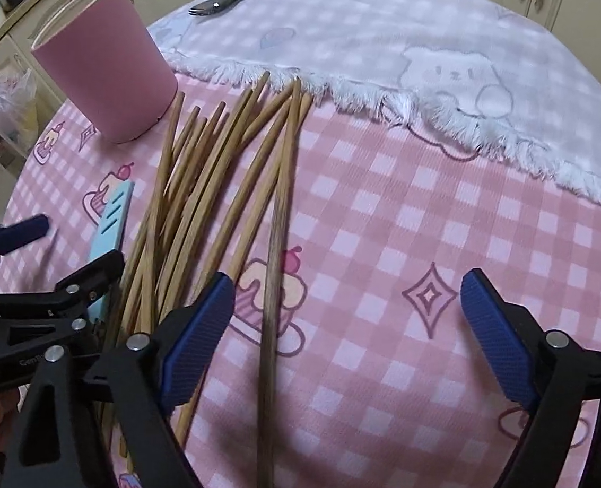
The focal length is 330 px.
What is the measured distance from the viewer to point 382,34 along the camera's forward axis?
0.667 feet

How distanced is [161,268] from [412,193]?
143 mm

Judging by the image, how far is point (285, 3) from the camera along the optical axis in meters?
0.25

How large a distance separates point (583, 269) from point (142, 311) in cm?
23.3

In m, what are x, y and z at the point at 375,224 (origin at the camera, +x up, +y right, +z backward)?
(0.009, 0.038, -0.161)

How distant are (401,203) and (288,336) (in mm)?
87

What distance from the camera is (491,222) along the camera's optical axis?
0.15 metres

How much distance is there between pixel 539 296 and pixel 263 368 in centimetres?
13.7

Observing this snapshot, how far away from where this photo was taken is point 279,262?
0.544 ft

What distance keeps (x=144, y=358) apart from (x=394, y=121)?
0.17 m

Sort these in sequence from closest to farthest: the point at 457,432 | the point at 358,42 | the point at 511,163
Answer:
the point at 457,432 < the point at 511,163 < the point at 358,42

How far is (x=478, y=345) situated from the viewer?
0.425 feet

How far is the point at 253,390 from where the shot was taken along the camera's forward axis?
148 millimetres

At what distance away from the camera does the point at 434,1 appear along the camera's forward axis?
0.21 metres

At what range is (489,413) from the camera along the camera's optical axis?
11.8 cm

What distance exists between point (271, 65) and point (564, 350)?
23.7cm

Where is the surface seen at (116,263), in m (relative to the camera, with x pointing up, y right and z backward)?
(-0.016, -0.109, -0.173)

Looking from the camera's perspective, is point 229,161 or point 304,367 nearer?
point 304,367

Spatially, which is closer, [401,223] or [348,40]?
[401,223]

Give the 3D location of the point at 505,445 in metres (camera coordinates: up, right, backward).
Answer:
(-0.101, 0.088, -0.110)

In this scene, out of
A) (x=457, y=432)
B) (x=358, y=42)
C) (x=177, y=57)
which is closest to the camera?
(x=457, y=432)

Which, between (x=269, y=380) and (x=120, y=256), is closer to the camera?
(x=269, y=380)

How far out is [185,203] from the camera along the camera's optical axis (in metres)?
0.19
